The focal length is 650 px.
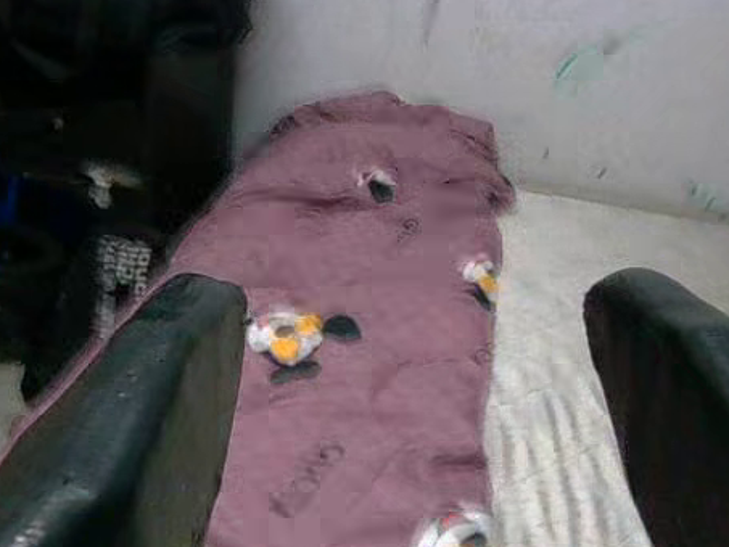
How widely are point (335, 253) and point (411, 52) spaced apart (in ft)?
1.805

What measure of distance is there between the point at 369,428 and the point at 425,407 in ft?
0.224

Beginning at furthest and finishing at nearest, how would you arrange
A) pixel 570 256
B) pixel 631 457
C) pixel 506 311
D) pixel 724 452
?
pixel 570 256
pixel 506 311
pixel 631 457
pixel 724 452

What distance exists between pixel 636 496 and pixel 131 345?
2.67 inches

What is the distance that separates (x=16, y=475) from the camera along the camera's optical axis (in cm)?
5.8

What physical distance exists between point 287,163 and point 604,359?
1.078 metres

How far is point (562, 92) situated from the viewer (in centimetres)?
128.3

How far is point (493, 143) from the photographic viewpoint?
130.4cm

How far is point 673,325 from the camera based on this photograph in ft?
0.260

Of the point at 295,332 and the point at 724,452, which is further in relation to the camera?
the point at 295,332

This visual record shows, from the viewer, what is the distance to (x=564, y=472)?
668 millimetres

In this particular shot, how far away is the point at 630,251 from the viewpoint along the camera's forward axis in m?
1.148

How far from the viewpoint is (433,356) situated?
78.0 centimetres

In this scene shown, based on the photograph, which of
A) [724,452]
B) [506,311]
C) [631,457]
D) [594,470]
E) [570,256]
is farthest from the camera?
[570,256]

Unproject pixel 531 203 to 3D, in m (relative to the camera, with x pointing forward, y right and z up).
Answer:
(1.290, 0.331, 0.138)

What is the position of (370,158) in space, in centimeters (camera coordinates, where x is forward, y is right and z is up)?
(118.3, 1.2, 20.8)

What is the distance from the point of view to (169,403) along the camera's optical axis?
67 millimetres

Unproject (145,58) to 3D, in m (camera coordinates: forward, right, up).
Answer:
(1.017, -0.341, 0.335)

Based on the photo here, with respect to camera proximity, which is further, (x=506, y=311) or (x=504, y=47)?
(x=504, y=47)

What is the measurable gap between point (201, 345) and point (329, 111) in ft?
4.155

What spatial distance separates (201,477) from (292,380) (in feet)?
2.131

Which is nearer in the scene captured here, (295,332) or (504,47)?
(295,332)

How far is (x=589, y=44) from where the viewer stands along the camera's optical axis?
4.056 ft
